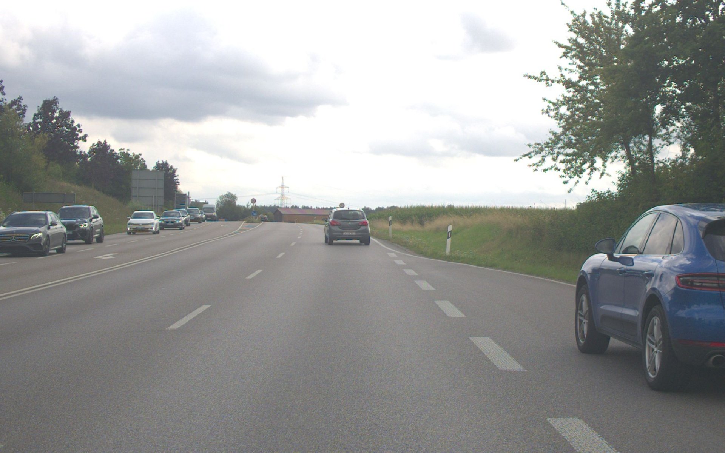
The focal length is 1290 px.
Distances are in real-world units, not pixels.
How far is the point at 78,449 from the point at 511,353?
6.48m

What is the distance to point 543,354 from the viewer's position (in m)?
13.6

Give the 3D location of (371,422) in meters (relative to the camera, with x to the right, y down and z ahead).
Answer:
(0.08, 1.42, 9.25)

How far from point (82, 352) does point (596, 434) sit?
6.42m

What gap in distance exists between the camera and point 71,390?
1071cm

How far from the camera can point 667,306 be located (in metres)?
11.1

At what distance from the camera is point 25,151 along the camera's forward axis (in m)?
78.7

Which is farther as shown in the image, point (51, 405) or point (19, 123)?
point (19, 123)

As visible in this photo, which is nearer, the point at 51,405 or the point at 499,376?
the point at 51,405

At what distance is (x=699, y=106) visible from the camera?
120 feet

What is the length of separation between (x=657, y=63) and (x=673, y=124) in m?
4.35

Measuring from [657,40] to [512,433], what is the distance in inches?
1221

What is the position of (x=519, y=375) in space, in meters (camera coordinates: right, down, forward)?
(1.45, 1.39, 11.78)

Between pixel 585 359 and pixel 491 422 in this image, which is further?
pixel 585 359

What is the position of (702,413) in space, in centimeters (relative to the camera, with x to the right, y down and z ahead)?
(264, 146, 997)

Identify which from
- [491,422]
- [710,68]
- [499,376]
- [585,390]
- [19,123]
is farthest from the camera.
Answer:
[19,123]

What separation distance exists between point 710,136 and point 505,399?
27648 millimetres

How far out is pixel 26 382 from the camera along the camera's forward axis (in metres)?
11.2

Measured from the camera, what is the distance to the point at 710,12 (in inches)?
1424

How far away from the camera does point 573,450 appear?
8.31m

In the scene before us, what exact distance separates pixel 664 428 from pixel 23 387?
5238mm

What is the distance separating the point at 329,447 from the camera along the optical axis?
8216 mm

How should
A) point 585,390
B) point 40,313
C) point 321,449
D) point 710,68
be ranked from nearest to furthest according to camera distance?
1. point 321,449
2. point 585,390
3. point 40,313
4. point 710,68
